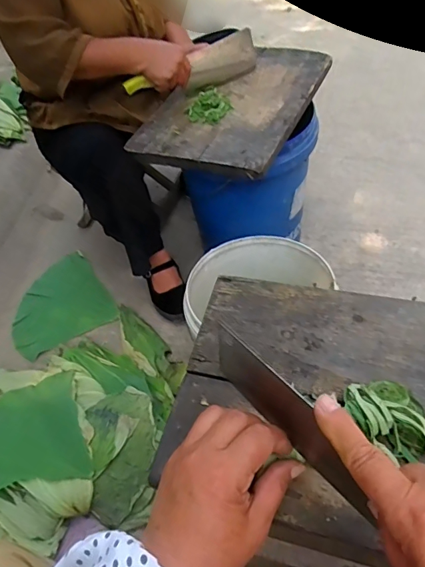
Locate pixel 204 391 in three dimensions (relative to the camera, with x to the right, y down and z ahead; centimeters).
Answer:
(-0.8, 10.6, 42.8)

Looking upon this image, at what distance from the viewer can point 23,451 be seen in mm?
781

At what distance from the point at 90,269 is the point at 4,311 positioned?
25.2 cm

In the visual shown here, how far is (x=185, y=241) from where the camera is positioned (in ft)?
4.375

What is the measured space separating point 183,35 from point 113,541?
1.067m

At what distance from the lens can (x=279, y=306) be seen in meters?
0.483

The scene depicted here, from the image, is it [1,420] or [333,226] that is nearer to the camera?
[1,420]

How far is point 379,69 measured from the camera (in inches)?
71.95

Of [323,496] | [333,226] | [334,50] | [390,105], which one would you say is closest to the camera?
[323,496]

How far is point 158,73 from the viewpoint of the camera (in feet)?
2.780

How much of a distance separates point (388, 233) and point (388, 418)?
93.9 cm

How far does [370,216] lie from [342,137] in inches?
16.25

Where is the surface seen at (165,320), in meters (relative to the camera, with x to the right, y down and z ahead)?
(-0.115, 0.090, 1.070)

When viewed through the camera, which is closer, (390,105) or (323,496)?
(323,496)

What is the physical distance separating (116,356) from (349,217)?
0.766 m

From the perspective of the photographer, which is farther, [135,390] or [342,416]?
[135,390]

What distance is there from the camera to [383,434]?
0.373 metres

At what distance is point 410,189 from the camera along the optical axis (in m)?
1.323

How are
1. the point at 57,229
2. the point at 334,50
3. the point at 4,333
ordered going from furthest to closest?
the point at 334,50
the point at 57,229
the point at 4,333

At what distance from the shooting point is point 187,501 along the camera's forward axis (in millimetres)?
299

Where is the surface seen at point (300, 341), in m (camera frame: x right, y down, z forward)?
(0.091, 0.060, 0.451)

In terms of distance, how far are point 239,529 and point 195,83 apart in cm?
87.5

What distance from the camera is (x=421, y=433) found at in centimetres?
36.0
